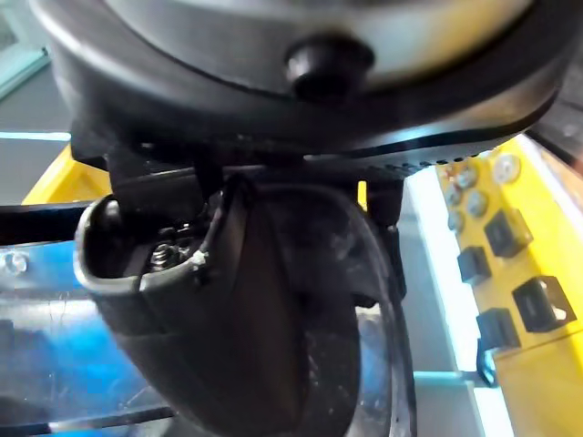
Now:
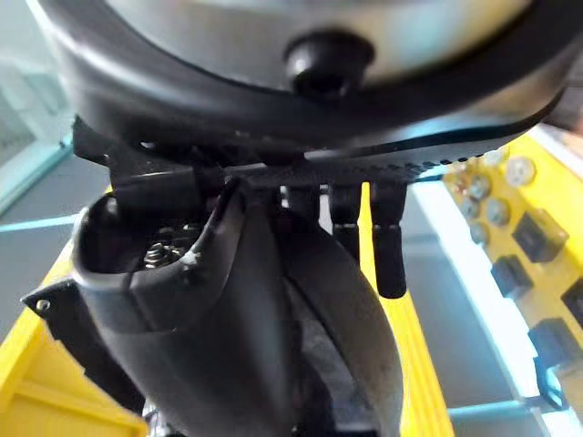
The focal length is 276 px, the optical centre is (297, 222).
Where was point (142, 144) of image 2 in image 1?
on the gripper
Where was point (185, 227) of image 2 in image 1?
on the gripper
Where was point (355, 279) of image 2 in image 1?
on the gripper
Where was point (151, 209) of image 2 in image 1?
on the gripper
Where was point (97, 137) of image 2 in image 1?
on the gripper
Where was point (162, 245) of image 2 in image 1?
on the gripper
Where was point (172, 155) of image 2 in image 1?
on the gripper
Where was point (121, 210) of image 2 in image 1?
on the gripper
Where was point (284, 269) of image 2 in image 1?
on the gripper
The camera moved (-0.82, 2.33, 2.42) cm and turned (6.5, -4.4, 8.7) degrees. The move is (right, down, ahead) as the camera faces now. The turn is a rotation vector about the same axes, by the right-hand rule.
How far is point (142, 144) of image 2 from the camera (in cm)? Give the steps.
Same point in image 1: it moves with the camera, so can't triangulate
Depth ≈ 6.7 cm
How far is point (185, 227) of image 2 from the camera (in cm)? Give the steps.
Same point in image 1: it moves with the camera, so can't triangulate
Depth ≈ 6.8 cm
